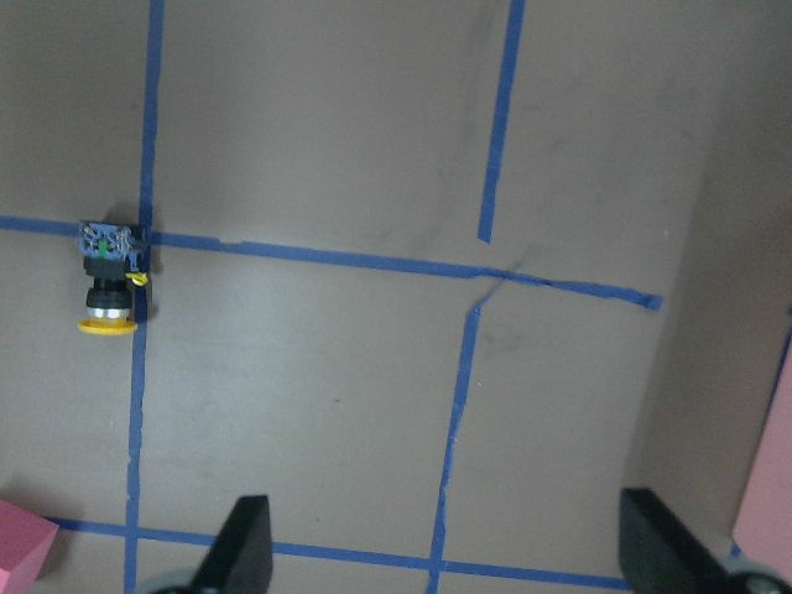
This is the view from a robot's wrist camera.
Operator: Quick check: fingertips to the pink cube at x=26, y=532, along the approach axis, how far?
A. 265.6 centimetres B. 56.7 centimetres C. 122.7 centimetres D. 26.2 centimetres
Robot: D
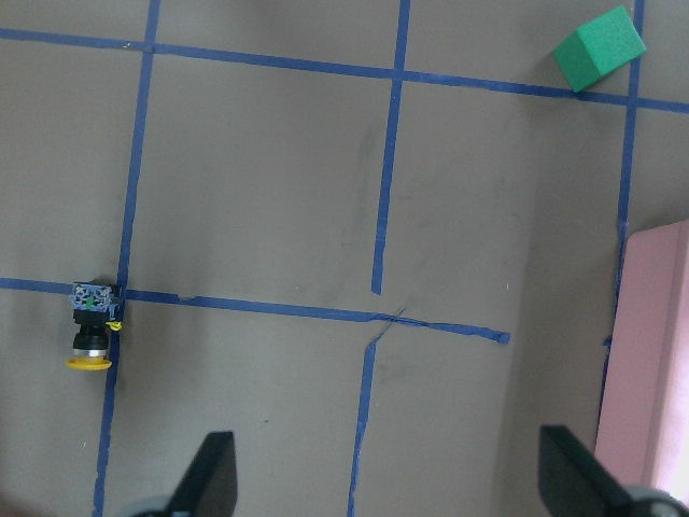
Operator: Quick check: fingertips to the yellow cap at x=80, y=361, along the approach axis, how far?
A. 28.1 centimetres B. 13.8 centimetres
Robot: A
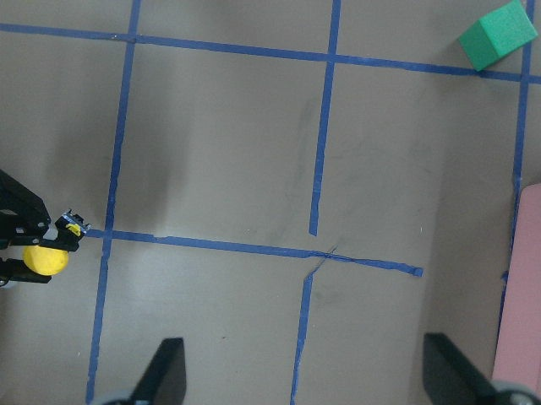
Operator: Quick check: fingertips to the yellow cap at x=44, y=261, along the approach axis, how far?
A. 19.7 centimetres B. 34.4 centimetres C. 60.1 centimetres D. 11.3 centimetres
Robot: A
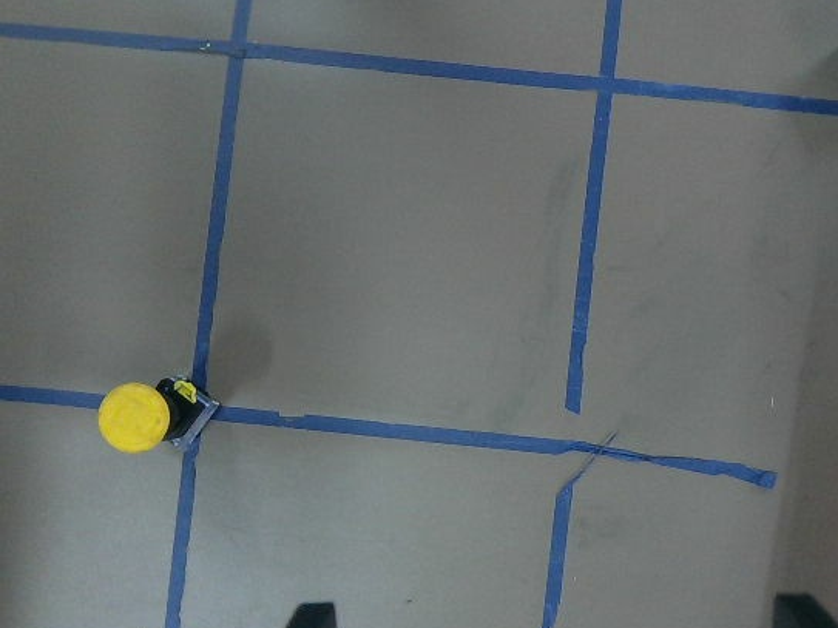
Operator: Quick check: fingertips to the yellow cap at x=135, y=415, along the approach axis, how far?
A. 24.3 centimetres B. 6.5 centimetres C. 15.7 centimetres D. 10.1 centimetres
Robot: A
